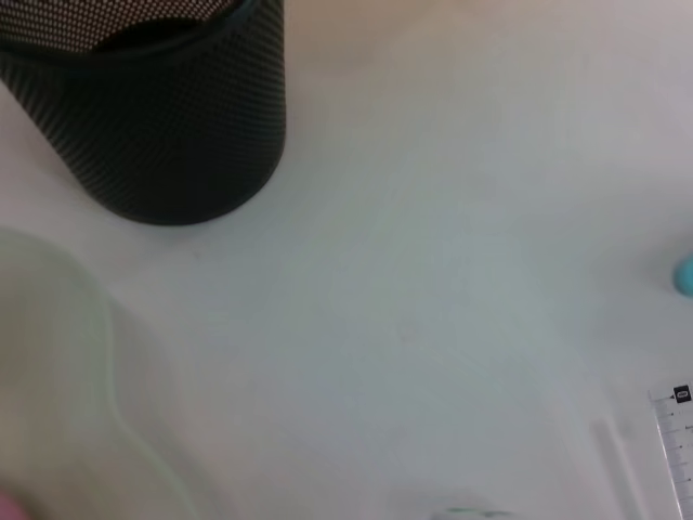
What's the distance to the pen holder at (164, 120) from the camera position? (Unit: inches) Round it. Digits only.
6
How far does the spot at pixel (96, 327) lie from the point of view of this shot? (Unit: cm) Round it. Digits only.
17
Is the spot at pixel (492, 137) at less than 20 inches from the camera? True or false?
true
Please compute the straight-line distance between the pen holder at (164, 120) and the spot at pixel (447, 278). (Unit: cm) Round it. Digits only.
11
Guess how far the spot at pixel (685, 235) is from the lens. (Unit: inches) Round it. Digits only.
10
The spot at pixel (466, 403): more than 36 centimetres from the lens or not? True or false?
false
